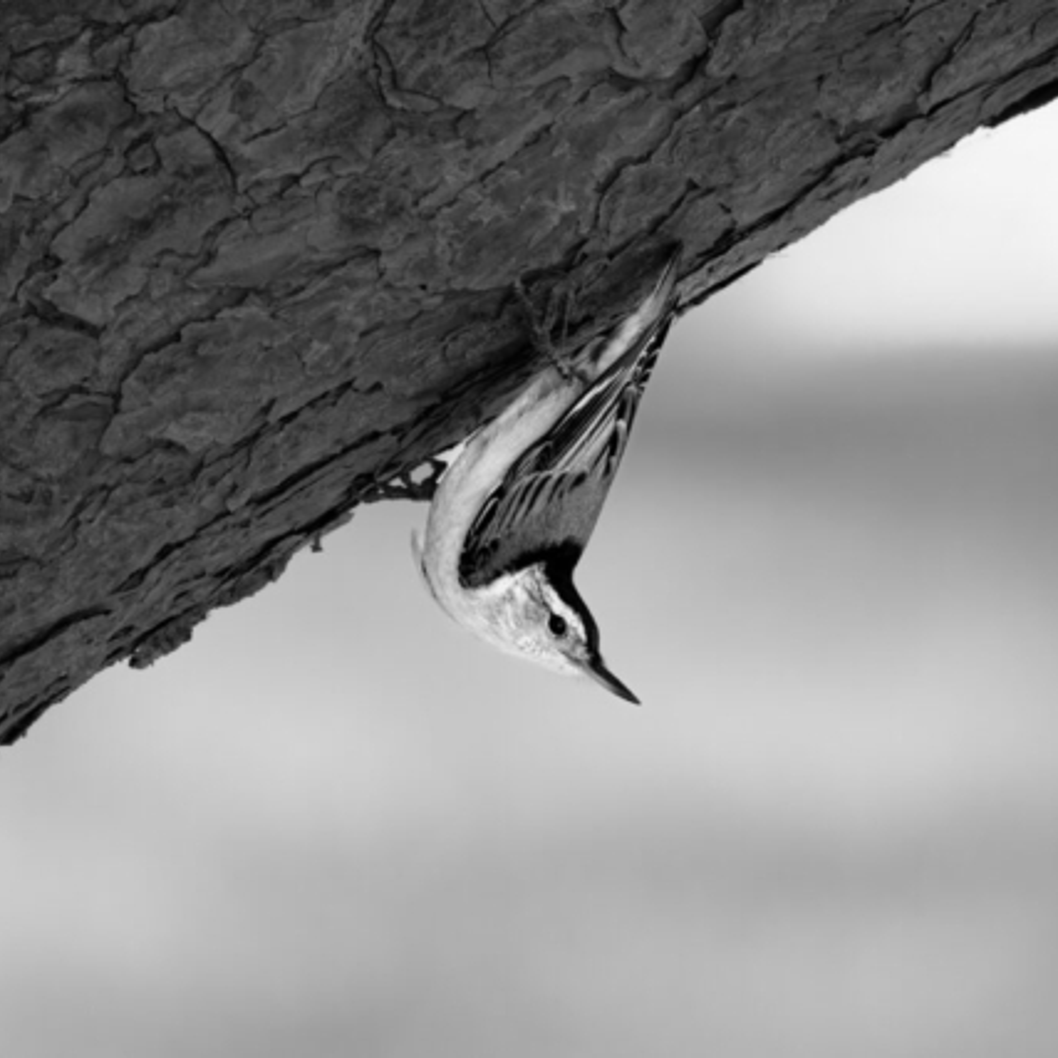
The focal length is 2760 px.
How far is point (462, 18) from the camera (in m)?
0.599
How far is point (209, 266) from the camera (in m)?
0.607
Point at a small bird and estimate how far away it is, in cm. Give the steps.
Pixel: (541, 496)
Endpoints: (486, 640), (675, 253)
Size in the image = sqrt((675 - 486)**2 + (640 - 253)**2) = 431 px
Actual size ~ 11.4 cm
Depth = focal length * actual size / size in the image = 2760 * 11.4 / 431 = 73.0 cm
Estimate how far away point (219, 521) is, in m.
0.649
